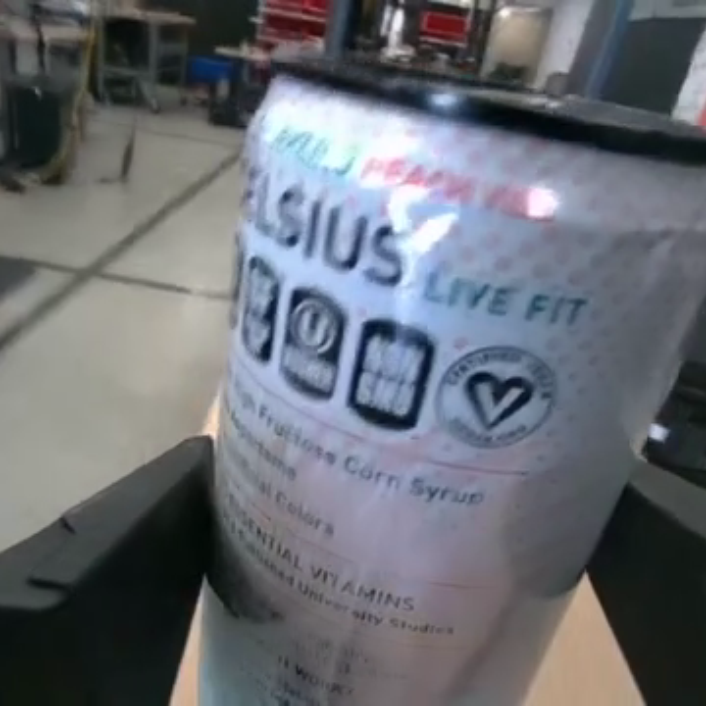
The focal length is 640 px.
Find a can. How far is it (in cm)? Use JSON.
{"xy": [487, 228], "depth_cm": 5.8}
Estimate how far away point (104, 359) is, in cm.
220.4
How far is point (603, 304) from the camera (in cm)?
6.1
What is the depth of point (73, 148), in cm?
400.0
